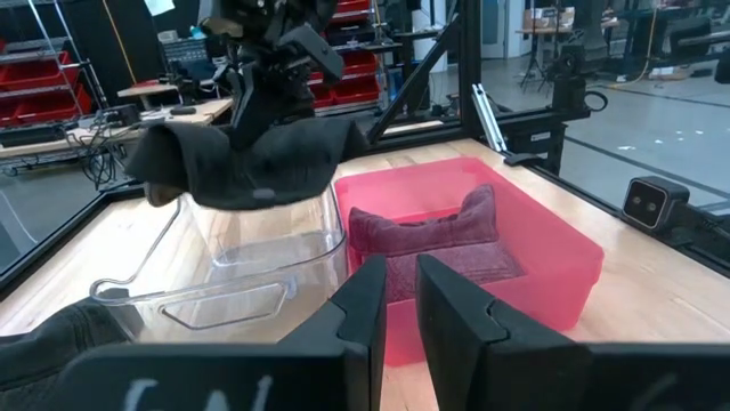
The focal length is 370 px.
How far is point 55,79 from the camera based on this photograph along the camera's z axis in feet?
10.25

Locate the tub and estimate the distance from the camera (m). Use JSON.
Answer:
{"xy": [228, 258], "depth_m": 0.467}

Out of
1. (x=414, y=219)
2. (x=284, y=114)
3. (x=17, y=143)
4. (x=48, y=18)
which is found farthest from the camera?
(x=48, y=18)

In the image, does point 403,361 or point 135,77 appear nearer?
point 403,361

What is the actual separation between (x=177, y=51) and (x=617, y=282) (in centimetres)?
353.2

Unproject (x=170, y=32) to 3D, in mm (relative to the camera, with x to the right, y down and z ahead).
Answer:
(-1697, -1509, 3137)

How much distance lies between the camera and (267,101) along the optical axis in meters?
0.34

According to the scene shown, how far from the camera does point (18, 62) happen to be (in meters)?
3.06

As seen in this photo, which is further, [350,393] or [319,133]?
[319,133]

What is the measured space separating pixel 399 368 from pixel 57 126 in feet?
6.92

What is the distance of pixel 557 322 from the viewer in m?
0.30

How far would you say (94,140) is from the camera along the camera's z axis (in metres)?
1.64

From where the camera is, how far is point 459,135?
2.630 ft

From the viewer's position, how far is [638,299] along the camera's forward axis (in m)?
0.33

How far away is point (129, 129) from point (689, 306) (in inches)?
79.51

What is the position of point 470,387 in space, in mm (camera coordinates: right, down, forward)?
(18, 32, 66)

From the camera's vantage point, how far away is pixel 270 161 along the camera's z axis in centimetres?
32.6

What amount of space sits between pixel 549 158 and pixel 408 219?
1.702ft
